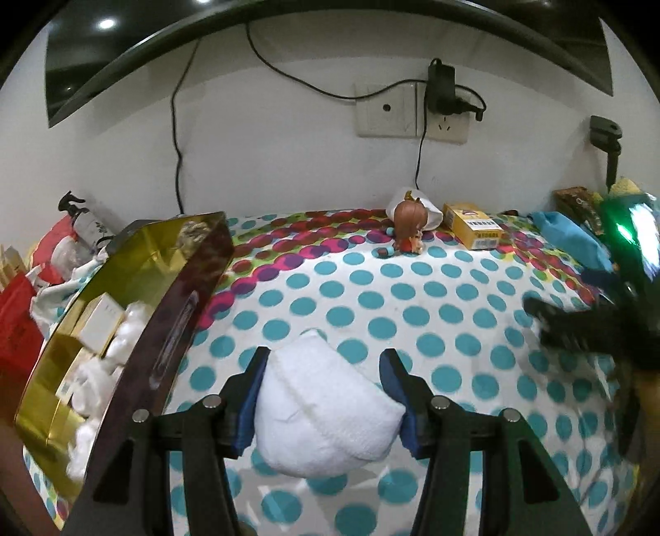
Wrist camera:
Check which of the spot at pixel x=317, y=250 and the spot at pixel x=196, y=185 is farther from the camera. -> spot at pixel x=196, y=185
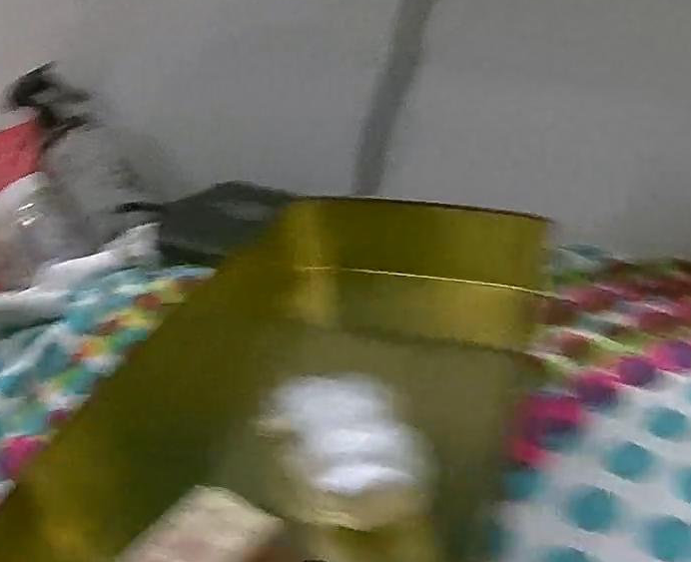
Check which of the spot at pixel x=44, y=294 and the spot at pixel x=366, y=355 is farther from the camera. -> spot at pixel x=44, y=294
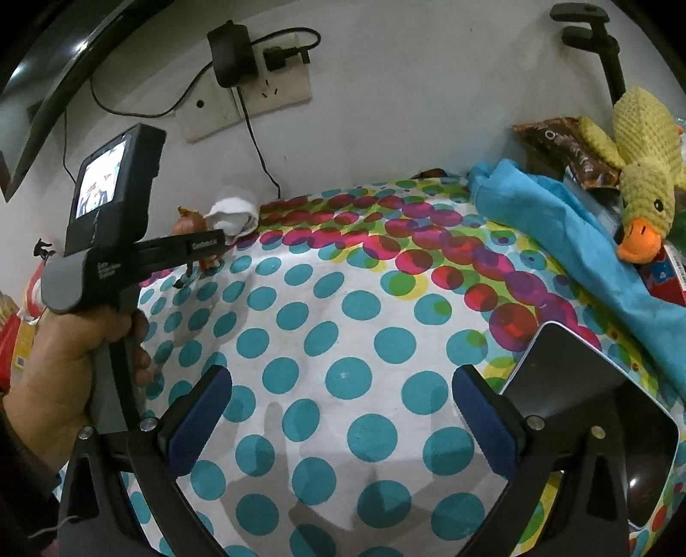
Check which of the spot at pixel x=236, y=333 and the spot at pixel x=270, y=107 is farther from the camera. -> spot at pixel x=270, y=107
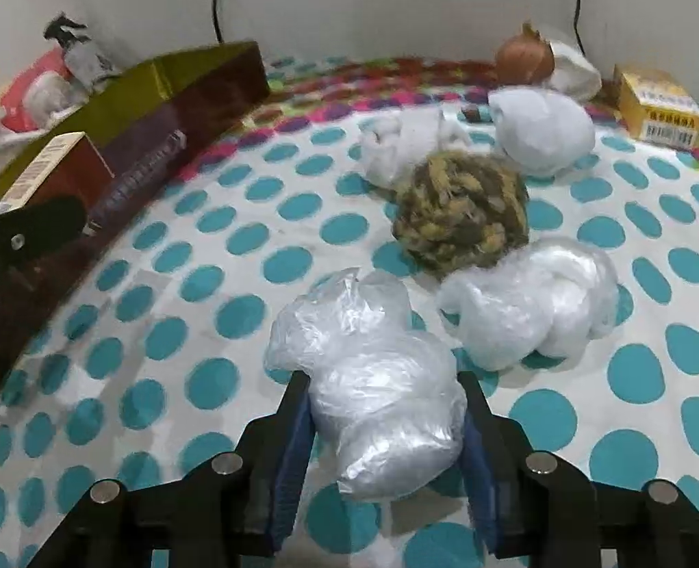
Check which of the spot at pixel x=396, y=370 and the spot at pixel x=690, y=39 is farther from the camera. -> spot at pixel x=690, y=39
